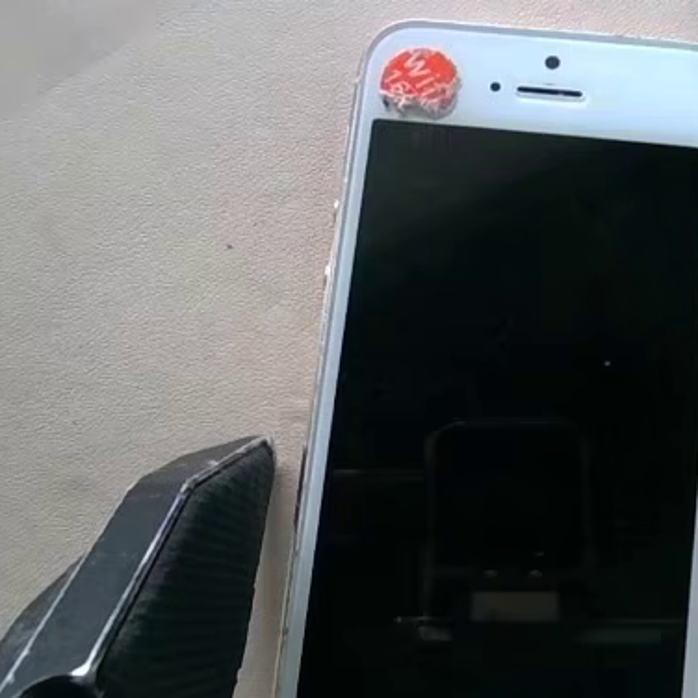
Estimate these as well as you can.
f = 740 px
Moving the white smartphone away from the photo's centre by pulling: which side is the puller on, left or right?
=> right
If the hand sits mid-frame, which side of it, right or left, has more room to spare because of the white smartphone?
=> left
